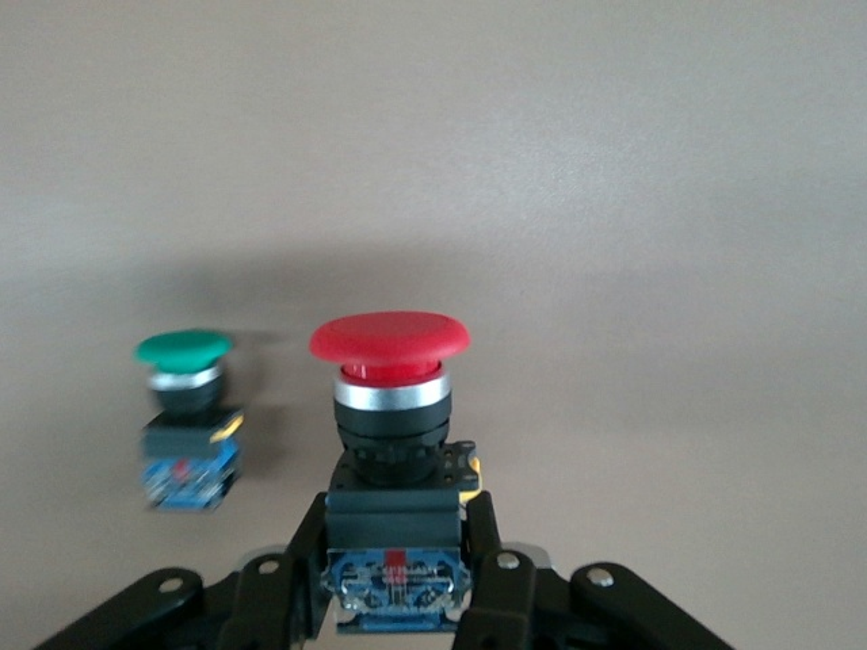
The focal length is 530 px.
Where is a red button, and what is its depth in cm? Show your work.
Location: (384, 348)
Edges: (310, 349), (462, 349)
Apparent size = 462 - 310 = 152 px
True size ≈ 3.9 cm
Distance = focal length · true size / apparent size = 530 · 3.9 / 152 = 13.6 cm
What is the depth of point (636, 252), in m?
0.252
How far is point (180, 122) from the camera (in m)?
0.238
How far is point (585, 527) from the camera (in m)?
0.280
